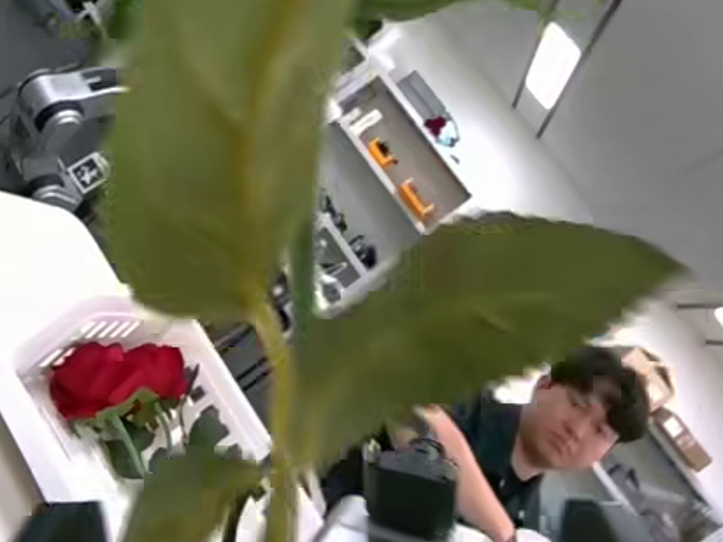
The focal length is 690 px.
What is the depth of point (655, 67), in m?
4.005
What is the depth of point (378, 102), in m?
6.033
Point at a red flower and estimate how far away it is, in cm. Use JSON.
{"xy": [90, 379], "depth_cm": 61.7}
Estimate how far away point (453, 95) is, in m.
5.985
